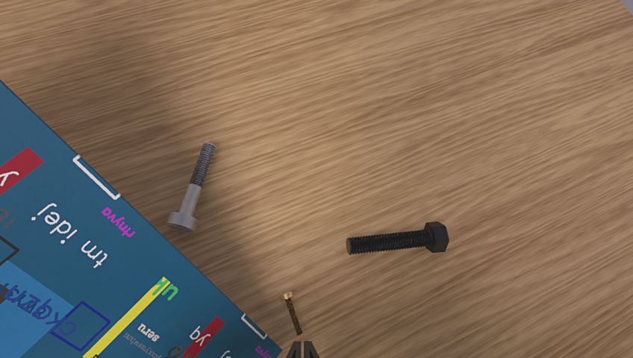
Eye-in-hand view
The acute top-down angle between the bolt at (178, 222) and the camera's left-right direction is 77°.
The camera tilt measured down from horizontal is 68°.
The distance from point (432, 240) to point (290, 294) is 85 mm.
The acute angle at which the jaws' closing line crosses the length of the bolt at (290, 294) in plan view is 70°.
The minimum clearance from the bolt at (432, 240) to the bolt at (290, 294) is 37 mm.
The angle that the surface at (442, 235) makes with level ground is 0°.
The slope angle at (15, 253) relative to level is 42°.
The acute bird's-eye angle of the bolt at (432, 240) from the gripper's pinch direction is 7°.
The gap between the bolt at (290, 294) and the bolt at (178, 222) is 57 mm.
